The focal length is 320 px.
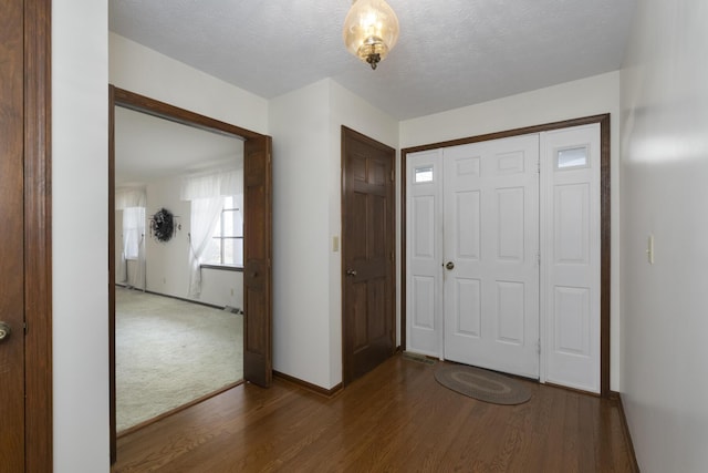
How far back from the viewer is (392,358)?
3.29m

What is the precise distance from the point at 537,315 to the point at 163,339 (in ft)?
13.4

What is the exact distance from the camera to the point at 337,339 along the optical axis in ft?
8.63

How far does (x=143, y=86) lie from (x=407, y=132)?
239cm

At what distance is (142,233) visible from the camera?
277 inches

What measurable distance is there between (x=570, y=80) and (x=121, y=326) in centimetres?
583

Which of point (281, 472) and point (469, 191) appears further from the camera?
point (469, 191)

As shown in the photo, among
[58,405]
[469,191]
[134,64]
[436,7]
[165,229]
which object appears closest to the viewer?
[58,405]

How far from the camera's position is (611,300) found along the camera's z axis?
245 centimetres

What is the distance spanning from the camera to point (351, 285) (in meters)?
2.79

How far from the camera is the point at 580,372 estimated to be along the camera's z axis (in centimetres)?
256

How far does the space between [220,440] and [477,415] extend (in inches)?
67.3

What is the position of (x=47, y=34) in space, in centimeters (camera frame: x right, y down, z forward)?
(-117, -77, 122)

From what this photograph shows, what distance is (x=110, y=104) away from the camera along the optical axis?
5.90 feet

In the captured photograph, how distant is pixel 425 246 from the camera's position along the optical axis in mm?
3322

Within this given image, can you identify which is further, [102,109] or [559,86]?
[559,86]

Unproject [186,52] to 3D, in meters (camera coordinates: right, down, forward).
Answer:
(-1.13, -1.24, 2.17)

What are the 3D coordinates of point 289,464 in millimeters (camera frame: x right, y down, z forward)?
(-361, 1271, 1786)

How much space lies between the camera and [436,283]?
3254mm

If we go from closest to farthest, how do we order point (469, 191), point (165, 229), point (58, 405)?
point (58, 405) → point (469, 191) → point (165, 229)

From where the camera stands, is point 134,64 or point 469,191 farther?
point 469,191

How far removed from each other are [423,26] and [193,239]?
17.7 feet

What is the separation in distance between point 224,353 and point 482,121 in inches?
139
